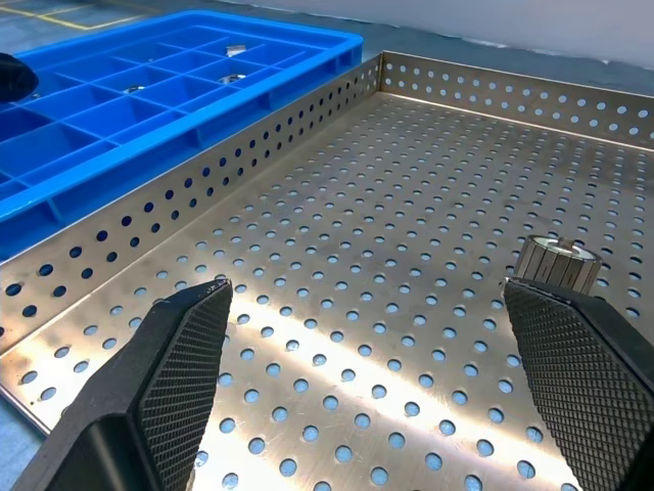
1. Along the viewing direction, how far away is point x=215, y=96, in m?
0.340 m
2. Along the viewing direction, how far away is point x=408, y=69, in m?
0.416 m
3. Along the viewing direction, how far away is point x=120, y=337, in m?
0.201 m
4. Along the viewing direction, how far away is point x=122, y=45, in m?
0.431 m
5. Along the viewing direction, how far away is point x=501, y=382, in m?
0.183 m
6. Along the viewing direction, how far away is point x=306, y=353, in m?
0.194 m
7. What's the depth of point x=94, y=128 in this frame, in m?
0.315 m
